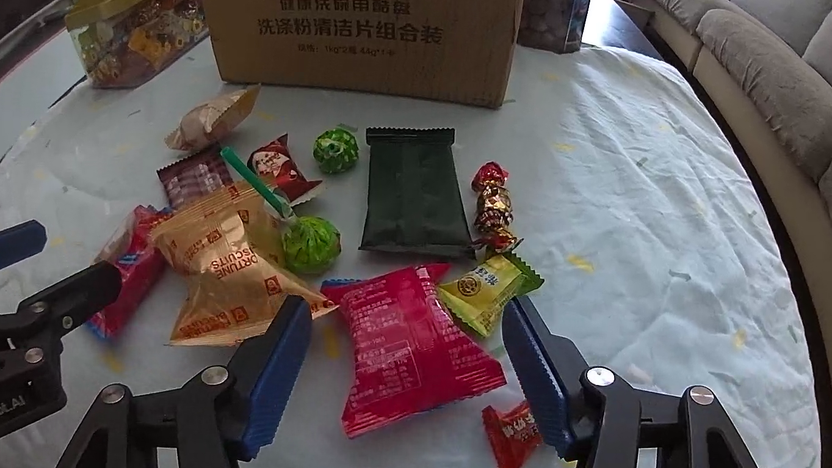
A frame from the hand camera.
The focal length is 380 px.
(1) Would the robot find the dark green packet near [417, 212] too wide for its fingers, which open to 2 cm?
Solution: yes
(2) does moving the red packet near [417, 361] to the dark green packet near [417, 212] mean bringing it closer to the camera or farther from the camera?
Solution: farther
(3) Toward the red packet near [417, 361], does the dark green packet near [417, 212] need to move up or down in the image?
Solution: down
